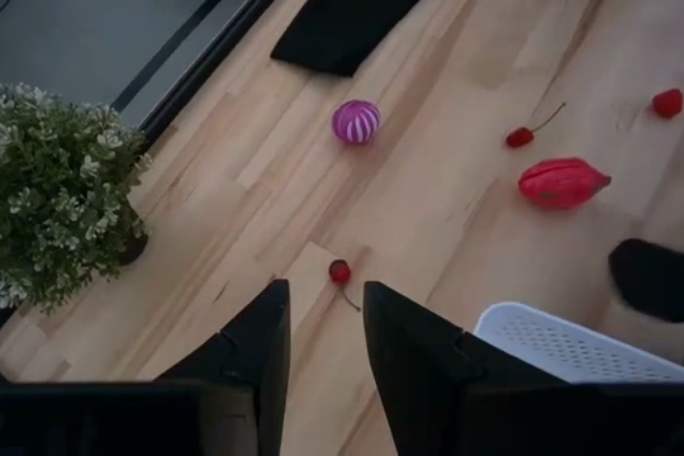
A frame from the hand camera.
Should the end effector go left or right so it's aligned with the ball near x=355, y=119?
right
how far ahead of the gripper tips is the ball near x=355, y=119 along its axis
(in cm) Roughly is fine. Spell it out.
thirty-six centimetres
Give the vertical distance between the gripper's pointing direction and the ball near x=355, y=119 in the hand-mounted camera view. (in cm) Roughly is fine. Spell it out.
two centimetres up
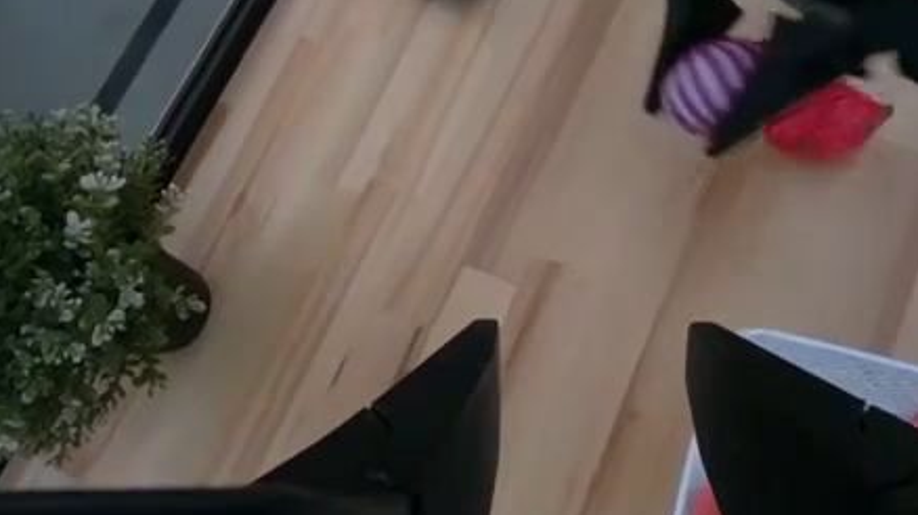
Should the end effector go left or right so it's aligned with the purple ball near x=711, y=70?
right
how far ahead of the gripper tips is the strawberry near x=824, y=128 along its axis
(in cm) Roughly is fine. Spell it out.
thirty-two centimetres
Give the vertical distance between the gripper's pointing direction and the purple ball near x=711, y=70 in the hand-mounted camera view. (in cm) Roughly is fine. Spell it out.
two centimetres up
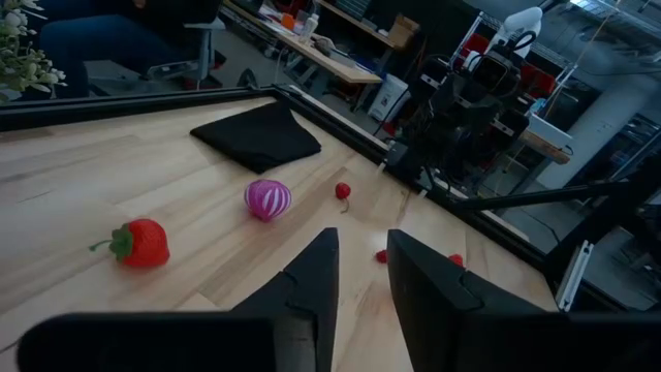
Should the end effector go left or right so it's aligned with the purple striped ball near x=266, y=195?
left
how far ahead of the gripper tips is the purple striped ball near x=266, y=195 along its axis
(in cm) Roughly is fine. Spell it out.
twenty-six centimetres
